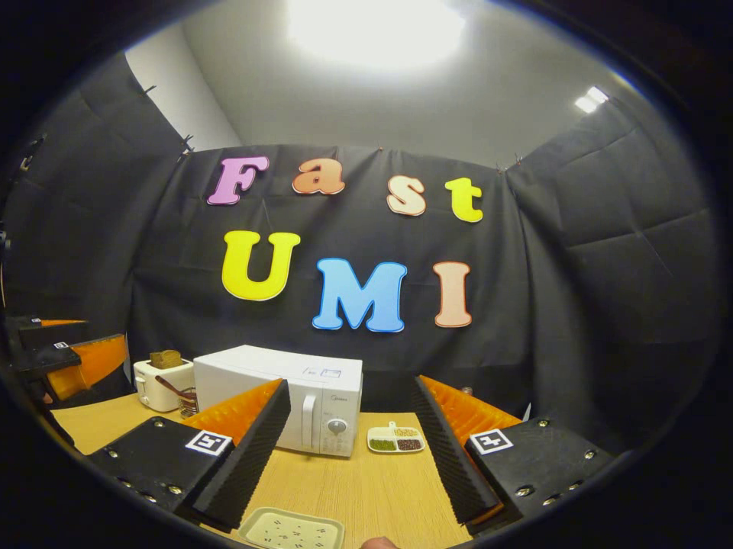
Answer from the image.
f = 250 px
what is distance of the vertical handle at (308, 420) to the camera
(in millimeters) roughly 401 millimeters
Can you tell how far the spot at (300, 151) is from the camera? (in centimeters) roughly 113.3 centimeters
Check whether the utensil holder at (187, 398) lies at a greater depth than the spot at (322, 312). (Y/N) N
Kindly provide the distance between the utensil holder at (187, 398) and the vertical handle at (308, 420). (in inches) roughly 14.1 inches
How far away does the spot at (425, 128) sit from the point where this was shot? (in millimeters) roughly 2192 millimeters
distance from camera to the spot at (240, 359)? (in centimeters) roughly 52.4 centimeters
